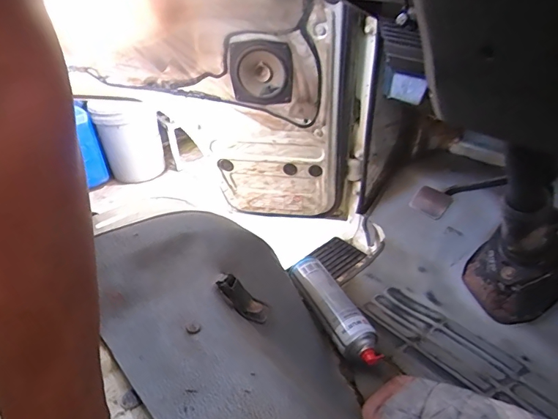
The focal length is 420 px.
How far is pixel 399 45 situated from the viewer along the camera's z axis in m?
0.589

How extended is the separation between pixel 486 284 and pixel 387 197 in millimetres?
296

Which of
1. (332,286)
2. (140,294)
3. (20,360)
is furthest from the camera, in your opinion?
(332,286)

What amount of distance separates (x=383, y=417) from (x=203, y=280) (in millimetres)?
304

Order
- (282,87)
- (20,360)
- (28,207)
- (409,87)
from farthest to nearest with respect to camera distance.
(282,87) → (409,87) → (20,360) → (28,207)

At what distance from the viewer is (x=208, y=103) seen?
33.90 inches

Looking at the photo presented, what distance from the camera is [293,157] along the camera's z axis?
915 millimetres

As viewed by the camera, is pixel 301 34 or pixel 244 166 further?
pixel 244 166

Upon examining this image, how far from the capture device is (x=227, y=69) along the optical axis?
0.807 m

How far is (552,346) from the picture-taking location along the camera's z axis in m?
0.652

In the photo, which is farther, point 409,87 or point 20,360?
point 409,87

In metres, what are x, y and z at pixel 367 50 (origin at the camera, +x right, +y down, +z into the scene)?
(0.147, -0.263, 0.691)

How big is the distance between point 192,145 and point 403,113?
58.95 inches

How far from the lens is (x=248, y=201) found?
1.014 meters

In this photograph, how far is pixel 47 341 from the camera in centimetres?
22.7

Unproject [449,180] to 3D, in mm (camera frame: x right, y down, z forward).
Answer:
(345, -58, 840)

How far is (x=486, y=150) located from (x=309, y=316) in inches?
21.80

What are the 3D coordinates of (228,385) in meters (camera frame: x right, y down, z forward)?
(-0.045, 0.159, 0.376)

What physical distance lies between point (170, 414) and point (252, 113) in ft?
2.070

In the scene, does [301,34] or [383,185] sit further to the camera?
[383,185]

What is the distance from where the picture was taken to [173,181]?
1.953m

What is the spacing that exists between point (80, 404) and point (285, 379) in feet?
0.627

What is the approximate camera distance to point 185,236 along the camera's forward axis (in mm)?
536
